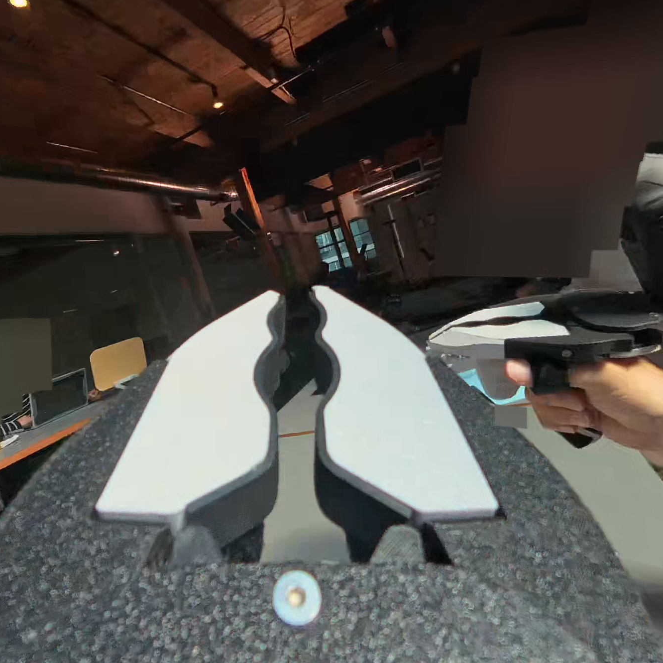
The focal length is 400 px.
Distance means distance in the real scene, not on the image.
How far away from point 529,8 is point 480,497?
5.608m

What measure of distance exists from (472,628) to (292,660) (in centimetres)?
2.1

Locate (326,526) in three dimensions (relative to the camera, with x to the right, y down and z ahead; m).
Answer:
(-0.012, 0.283, 0.589)

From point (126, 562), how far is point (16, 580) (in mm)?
15

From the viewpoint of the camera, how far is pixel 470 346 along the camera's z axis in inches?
12.08

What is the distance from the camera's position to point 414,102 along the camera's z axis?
15.738ft

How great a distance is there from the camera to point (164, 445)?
0.238 ft

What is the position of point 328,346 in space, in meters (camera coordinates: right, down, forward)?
(-0.002, 0.004, 0.100)

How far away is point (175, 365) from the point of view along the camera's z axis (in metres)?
0.092

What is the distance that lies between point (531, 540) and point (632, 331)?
0.903 ft

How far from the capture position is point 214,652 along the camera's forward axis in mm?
45

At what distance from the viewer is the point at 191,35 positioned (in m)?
3.360

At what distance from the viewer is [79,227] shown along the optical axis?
4.493m

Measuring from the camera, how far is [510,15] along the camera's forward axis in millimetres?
4229

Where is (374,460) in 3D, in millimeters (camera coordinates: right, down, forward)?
(7, 23, 73)

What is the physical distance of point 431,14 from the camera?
425.3 cm
